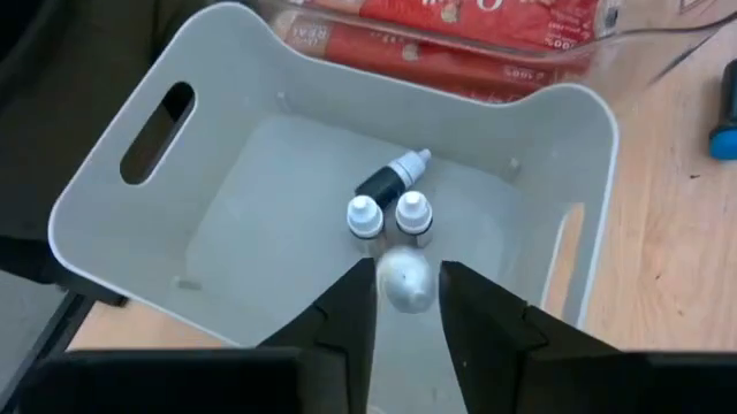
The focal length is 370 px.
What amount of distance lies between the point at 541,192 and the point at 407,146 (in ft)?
0.264

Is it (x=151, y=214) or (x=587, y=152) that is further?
(x=151, y=214)

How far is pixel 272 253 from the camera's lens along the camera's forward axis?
21.2 centimetres

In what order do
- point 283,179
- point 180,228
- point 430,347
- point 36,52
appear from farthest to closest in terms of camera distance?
point 36,52
point 283,179
point 180,228
point 430,347

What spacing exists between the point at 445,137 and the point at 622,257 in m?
0.114

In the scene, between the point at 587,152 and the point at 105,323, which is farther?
the point at 105,323

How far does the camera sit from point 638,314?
0.185 meters

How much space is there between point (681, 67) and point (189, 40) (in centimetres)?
29.1

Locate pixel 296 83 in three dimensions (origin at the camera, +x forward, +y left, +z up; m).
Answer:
(0.212, 0.042, 0.071)

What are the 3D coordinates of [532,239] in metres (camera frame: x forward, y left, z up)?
(0.197, -0.086, -0.017)

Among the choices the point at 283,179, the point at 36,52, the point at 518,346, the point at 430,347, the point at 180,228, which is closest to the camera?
the point at 518,346

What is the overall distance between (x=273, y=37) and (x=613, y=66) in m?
0.216

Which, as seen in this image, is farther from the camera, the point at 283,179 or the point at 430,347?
the point at 283,179

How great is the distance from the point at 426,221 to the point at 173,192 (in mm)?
135

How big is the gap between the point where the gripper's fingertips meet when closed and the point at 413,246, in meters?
0.093

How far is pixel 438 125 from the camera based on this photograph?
19.6cm

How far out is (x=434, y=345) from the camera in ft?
0.614

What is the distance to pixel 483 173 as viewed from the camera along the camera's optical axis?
0.217 metres

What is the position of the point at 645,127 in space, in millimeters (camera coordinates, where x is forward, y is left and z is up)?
(222, -166, 49)

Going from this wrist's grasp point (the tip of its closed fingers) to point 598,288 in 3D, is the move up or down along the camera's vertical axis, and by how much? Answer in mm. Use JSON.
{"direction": "down", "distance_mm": 23}

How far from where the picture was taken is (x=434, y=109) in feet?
0.612

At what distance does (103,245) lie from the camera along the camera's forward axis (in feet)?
0.493

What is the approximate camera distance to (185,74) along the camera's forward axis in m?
0.182

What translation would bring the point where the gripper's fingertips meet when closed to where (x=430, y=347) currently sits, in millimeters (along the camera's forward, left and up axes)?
(78, -20, -52)

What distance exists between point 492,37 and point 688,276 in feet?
0.531

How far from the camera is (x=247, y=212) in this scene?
0.733ft

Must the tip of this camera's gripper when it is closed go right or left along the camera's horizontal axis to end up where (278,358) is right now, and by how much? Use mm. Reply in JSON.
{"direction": "left", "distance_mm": 19}
